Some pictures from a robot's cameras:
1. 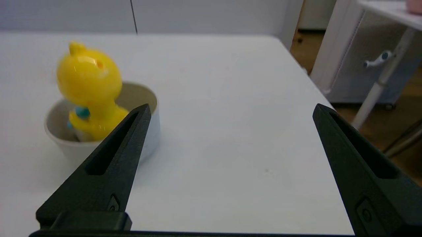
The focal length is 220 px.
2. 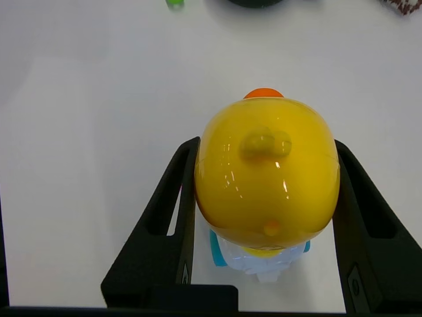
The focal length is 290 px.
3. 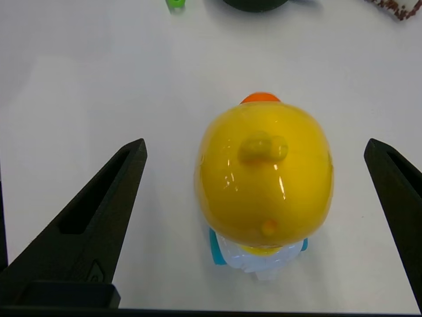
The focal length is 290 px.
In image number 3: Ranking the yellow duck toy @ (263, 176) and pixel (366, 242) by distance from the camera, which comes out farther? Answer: Pixel (366, 242) is farther.
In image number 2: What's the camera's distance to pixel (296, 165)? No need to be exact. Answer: It's about 4 inches away.
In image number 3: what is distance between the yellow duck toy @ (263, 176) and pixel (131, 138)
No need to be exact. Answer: Approximately 6 inches.
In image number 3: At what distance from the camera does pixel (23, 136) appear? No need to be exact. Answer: It's about 9 inches away.
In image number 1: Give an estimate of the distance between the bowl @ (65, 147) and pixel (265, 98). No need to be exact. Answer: 12 inches
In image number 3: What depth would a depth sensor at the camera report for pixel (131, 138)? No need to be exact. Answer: 9 inches from the camera.
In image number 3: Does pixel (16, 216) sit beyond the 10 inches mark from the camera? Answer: No.
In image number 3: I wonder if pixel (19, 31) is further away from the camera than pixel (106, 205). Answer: Yes.
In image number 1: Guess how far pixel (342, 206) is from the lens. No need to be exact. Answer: It's roughly 9 inches from the lens.
